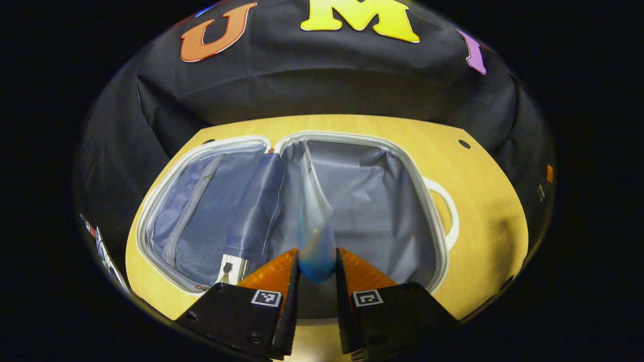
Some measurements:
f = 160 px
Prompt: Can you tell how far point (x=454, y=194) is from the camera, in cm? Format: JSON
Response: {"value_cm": 24.2}

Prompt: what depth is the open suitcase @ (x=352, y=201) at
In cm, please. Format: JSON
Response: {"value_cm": 23.7}

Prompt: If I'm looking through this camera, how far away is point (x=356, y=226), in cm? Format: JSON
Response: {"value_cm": 20.9}

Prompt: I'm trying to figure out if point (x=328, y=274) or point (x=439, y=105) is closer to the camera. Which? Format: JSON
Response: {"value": "point (x=328, y=274)"}

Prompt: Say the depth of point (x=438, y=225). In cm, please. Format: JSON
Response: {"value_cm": 13.5}

